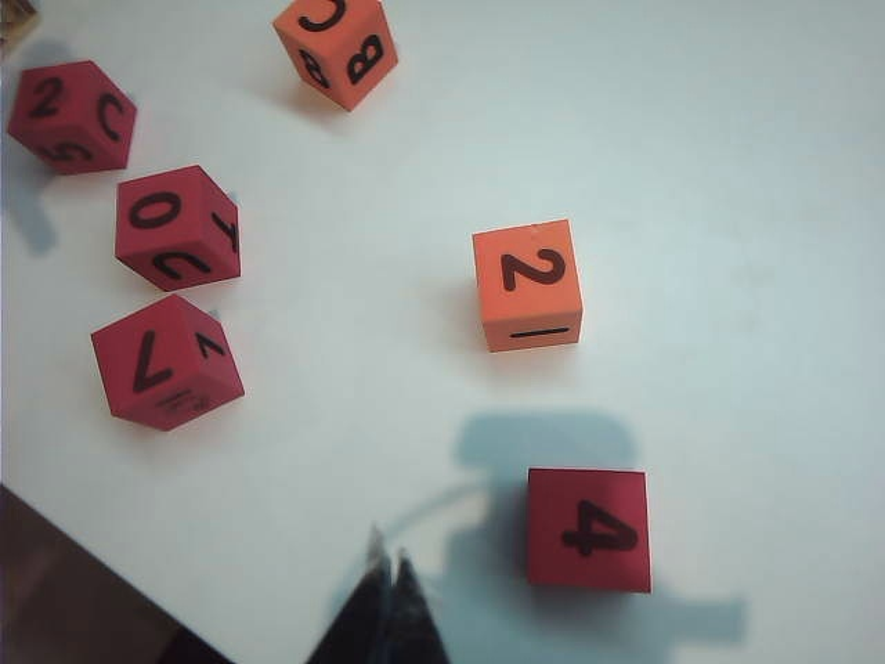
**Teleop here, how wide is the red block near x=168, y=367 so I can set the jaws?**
6.9 cm

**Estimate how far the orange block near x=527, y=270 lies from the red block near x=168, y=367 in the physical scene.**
19.2 cm

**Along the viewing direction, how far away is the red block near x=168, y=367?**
32.7 cm

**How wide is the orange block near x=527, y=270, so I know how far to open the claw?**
4.9 cm

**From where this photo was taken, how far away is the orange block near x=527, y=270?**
31.6 cm

